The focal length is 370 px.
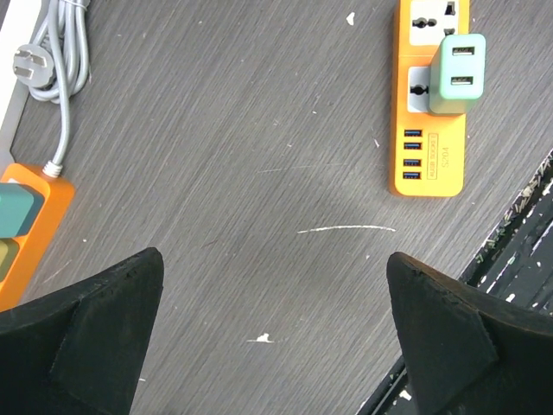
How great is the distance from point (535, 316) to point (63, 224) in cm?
37.5

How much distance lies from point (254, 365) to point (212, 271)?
89mm

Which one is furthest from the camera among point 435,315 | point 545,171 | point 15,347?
point 545,171

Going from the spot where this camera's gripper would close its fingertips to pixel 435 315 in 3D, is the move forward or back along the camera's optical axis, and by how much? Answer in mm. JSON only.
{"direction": "back", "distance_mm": 50}

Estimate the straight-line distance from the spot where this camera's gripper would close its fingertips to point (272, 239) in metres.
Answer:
0.171

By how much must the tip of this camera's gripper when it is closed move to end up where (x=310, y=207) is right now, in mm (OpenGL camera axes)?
(30, 19, -165)

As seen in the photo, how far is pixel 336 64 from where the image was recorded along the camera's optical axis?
31.1 centimetres

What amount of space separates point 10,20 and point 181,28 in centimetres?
15.2

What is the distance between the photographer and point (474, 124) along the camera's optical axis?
11.55 inches

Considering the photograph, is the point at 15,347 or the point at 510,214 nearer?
the point at 15,347

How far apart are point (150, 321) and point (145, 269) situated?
21 millimetres

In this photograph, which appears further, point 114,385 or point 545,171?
point 545,171

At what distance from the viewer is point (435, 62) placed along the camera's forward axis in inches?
9.61

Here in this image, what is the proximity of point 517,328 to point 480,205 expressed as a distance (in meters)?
0.256

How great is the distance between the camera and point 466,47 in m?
0.223

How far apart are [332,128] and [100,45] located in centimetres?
22.8

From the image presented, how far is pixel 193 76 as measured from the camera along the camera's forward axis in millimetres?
331

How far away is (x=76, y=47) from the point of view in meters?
0.335

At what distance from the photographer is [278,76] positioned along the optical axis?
12.54 inches

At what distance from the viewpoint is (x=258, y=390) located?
0.322m

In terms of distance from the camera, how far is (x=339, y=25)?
31.0 cm

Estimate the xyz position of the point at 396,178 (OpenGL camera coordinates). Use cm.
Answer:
(8.8, 2.1, -27.4)

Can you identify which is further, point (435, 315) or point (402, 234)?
point (402, 234)

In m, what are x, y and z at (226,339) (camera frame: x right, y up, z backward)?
(-0.044, -0.115, -0.326)

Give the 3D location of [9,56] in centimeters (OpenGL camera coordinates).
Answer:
(-24.2, 13.6, -33.6)

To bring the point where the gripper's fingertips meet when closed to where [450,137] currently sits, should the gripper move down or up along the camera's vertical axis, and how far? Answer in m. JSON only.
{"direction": "up", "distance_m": 0.069}

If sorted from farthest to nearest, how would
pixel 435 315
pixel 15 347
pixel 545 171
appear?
pixel 545 171 → pixel 435 315 → pixel 15 347
